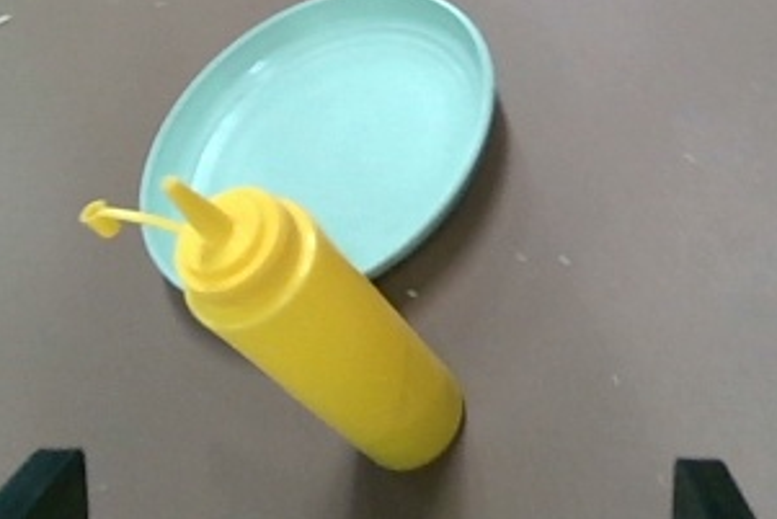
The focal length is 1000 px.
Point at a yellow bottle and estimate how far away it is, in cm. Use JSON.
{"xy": [274, 290], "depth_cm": 30.3}
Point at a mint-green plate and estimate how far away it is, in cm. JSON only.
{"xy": [349, 104], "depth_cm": 54.0}
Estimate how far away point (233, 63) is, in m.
0.57
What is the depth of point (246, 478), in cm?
42.8
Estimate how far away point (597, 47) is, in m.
0.50
